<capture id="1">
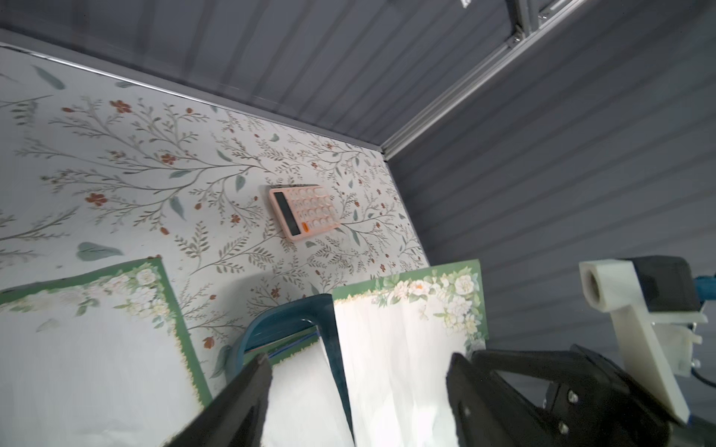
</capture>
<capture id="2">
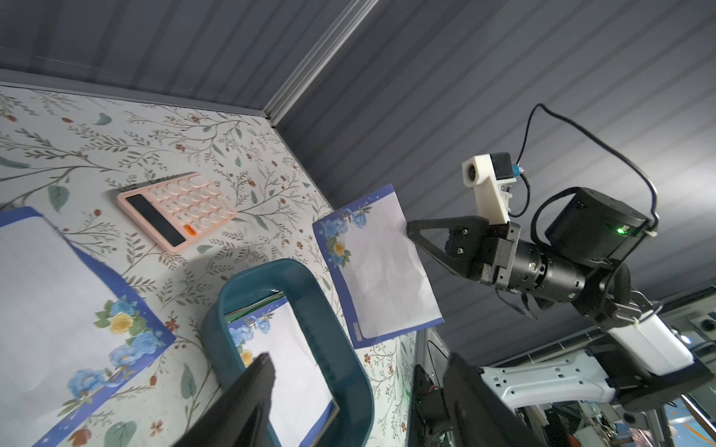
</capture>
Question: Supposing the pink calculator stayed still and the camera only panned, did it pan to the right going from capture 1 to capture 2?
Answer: yes

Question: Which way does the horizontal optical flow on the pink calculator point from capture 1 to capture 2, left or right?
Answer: left

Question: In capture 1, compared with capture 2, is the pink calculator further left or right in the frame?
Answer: right

